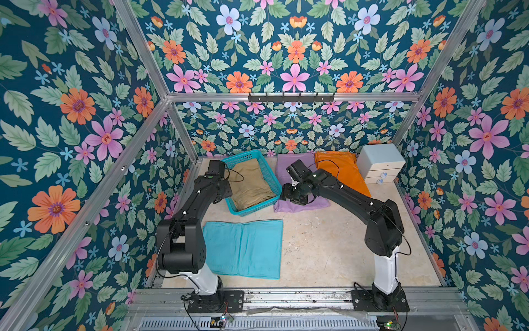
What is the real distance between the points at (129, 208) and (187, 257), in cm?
46.4
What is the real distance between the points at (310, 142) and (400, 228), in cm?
74.7
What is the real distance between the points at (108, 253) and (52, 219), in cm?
22.3
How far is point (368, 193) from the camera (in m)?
1.046
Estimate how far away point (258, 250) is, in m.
0.862
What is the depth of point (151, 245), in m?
0.878
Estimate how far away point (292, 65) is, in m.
0.859
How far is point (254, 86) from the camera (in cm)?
92.9
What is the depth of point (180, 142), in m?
1.132
